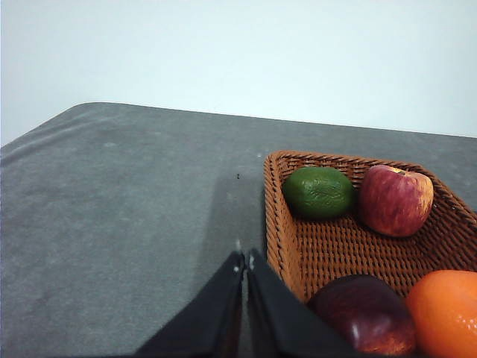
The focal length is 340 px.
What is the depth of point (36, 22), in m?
0.653
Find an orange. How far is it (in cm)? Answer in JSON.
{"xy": [441, 301], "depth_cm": 21.6}
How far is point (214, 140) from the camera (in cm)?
59.3
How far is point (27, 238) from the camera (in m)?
0.322
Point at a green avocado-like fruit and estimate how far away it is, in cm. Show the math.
Position in the image: (317, 192)
Edge pixels: (318, 167), (318, 218)
Apparent size = 218 - 167 = 51 px
Physical size ≈ 5.5 cm
Distance = focal length × physical size / apparent size = 340 × 5.5 / 51 = 36.7 cm
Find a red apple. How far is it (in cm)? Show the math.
Position in the image: (395, 205)
Edge pixels: (387, 234), (402, 170)
Apparent size = √((402 - 387)² + (234 - 170)²) = 66 px
Physical size ≈ 6.6 cm
Distance = focal length × physical size / apparent size = 340 × 6.6 / 66 = 34.0 cm
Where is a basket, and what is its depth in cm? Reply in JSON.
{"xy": [310, 253], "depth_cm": 32.6}
